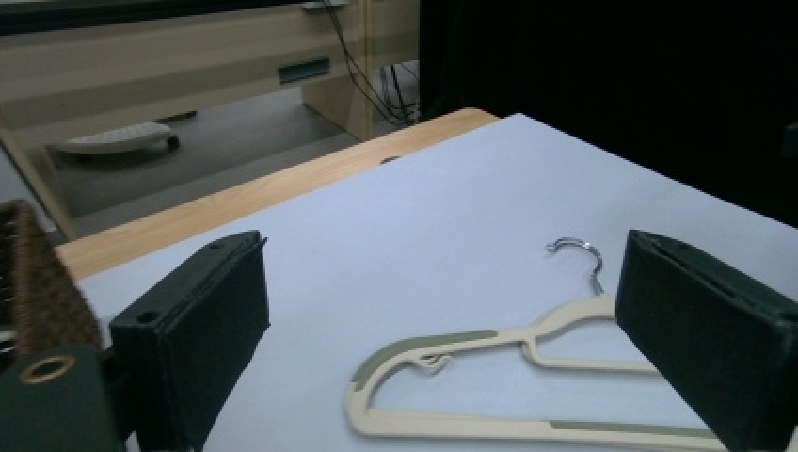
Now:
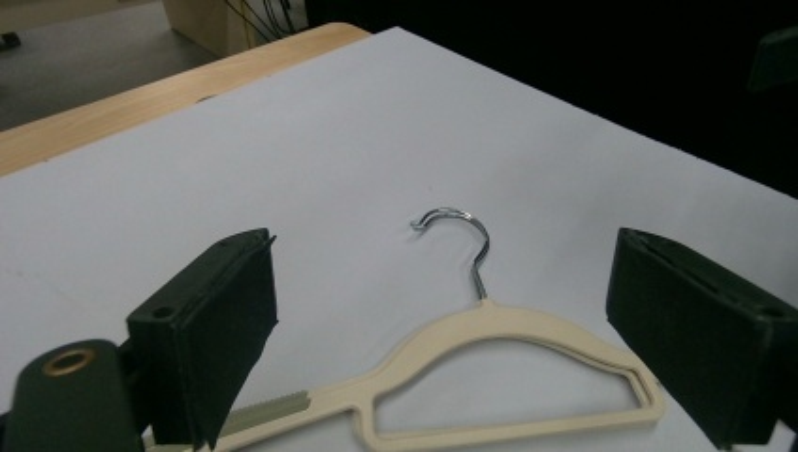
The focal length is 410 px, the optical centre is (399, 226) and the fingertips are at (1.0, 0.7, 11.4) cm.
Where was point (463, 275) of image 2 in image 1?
[585, 280]
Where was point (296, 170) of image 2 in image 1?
[460, 209]
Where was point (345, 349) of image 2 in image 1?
[512, 312]
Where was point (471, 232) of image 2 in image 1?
[587, 255]
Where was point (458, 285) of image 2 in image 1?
[581, 286]
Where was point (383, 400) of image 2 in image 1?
[539, 341]
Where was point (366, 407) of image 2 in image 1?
[531, 341]
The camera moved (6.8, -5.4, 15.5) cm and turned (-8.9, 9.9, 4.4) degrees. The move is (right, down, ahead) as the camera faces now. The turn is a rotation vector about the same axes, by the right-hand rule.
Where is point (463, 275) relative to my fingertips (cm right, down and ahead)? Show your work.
Same point in image 1: (585, 280)
Lens distortion: small
With the camera's turn undone = (585, 280) rotated by (8.9, -9.9, -4.4) degrees = (505, 204)
Disparity in y = 204 − 275 = -71 px
Pixels from centre = 204 − 226 = -22 px
Depth = (focal length × move down − pixels from centre × move ahead) / disparity = (410 × (-5.4) − (-22) × 15.5) / (-71) = (-2214 − (-341)) / (-71) = -1873 / (-71) = 26.4 cm
Right of the camera = (x − centre x) × depth / focal length = (463 − 399) × 26.4 / 410 = 4.1 cm
Down from the camera = (y − centre y) × depth / focal length = (275 − 226) × 26.4 / 410 = 3.2 cm
From the fingertips = (right, down, depth) − fingertips = (4.1, 3.2, 26.4) − (1.0, 0.7, 11.4) = (3.1, 2.5, 15.0) cm
Would the fingertips close on that exact spot? no
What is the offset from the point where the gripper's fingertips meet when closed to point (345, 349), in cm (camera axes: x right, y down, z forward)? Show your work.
Same point in image 1: (512, 312)
Lens distortion: small
With the camera's turn undone = (512, 312) rotated by (8.9, -9.9, -4.4) degrees = (441, 240)
Disparity in y = 240 − 349 = -109 px
Pixels from centre = 240 − 226 = 14 px
Depth = (focal length × move down − pixels from centre × move ahead) / disparity = (410 × (-5.4) − 14 × 15.5) / (-109) = (-2214 − 217) / (-109) = -2431 / (-109) = 22.3 cm
Right of the camera = (x − centre x) × depth / focal length = (345 − 399) × 22.3 / 410 = -2.9 cm
Down from the camera = (y − centre y) × depth / focal length = (349 − 226) × 22.3 / 410 = 6.7 cm
From the fingertips = (right, down, depth) − fingertips = (-2.9, 6.7, 22.3) − (1.0, 0.7, 11.4) = (-3.9, 6.0, 10.9) cm
Would the fingertips close on that exact spot? no
